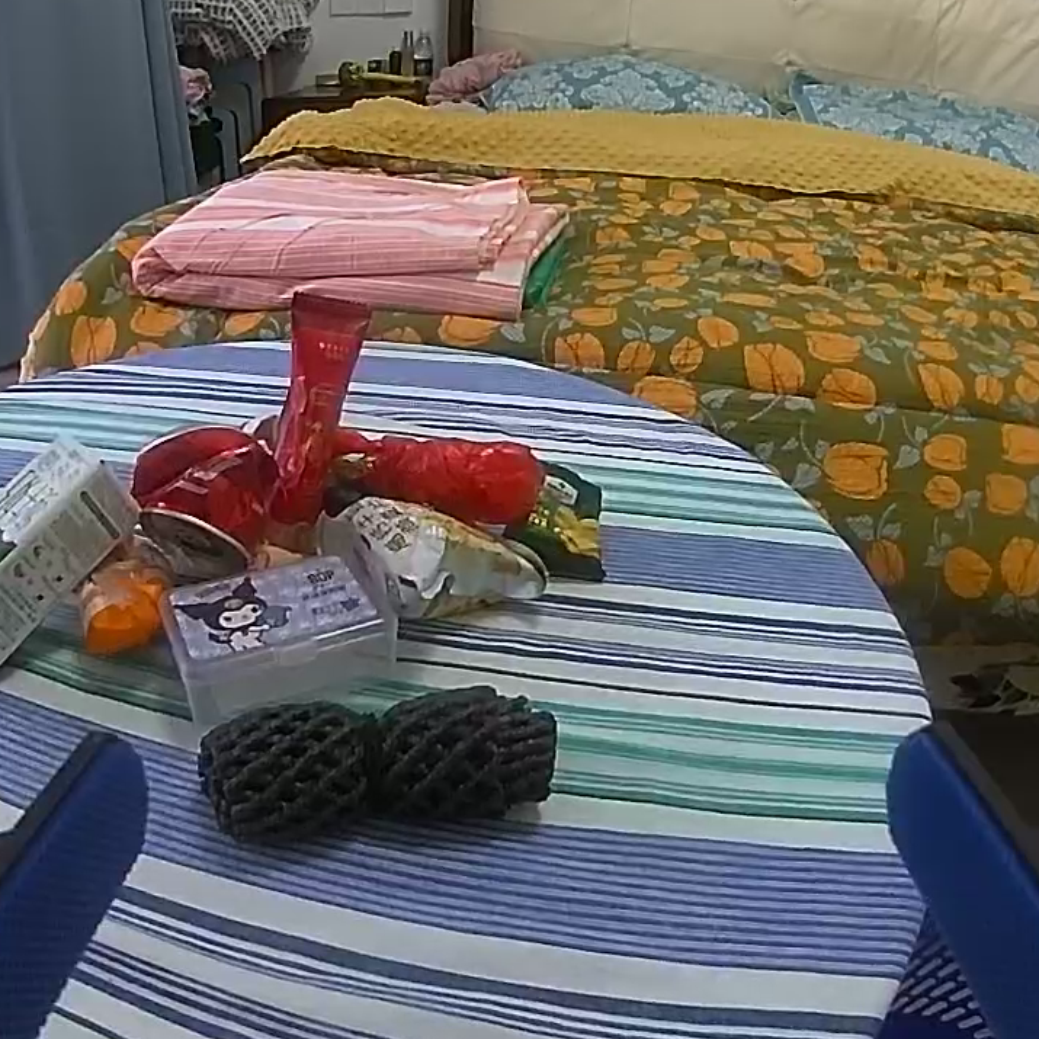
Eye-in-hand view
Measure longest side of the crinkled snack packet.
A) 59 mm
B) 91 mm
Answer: B
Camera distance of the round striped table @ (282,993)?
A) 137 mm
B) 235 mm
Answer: B
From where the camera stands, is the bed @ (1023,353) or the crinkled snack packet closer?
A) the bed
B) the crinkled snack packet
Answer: B
